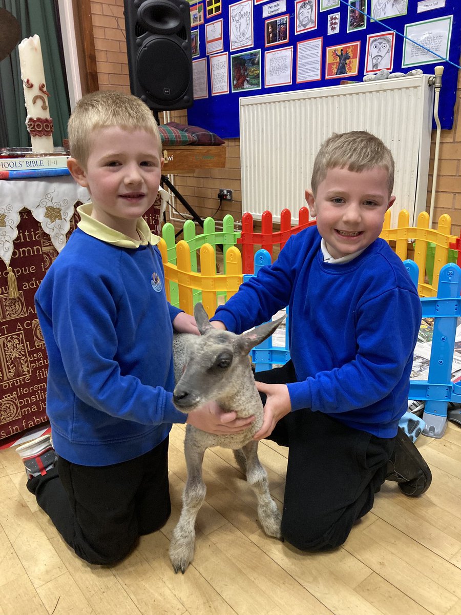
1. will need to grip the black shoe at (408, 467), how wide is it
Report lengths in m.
about 0.08 metres
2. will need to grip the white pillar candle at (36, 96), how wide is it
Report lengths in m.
about 0.06 metres
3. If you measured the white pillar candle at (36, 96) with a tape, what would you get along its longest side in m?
about 0.27 metres
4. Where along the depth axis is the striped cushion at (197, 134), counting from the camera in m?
about 2.71 metres
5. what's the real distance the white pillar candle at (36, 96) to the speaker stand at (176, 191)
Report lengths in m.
about 1.40 metres
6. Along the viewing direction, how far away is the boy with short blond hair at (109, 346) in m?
about 1.06 metres
